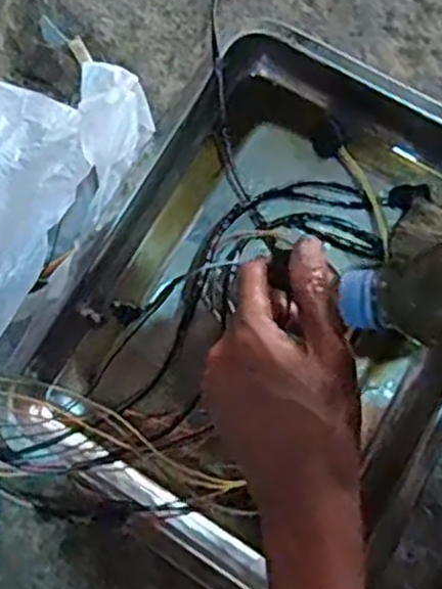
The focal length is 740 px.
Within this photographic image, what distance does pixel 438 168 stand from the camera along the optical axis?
559mm

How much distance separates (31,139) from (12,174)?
0.104ft

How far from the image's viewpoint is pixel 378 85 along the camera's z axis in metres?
0.530

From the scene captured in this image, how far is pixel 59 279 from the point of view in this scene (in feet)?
1.625

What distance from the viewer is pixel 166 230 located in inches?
21.81

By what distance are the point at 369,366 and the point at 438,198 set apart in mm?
134

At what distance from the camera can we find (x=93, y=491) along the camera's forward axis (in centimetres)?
48.5

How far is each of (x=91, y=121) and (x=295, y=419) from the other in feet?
0.684

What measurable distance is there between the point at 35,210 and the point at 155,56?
0.185 metres

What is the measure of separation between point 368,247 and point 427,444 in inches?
5.46

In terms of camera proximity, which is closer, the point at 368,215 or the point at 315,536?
the point at 315,536

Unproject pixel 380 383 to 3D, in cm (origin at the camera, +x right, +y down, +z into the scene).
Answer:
(10.9, 6.0, 55.3)

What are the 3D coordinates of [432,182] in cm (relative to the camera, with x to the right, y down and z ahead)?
(15.4, -8.5, 56.4)

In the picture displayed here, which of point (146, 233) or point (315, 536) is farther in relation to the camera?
point (146, 233)

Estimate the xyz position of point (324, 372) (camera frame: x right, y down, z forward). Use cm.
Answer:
(5.4, 4.0, 41.4)

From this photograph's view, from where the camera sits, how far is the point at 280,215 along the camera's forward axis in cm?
55.1

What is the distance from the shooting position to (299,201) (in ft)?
1.820

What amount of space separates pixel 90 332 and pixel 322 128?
0.230 metres

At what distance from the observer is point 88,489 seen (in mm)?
484

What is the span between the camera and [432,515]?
0.551 metres
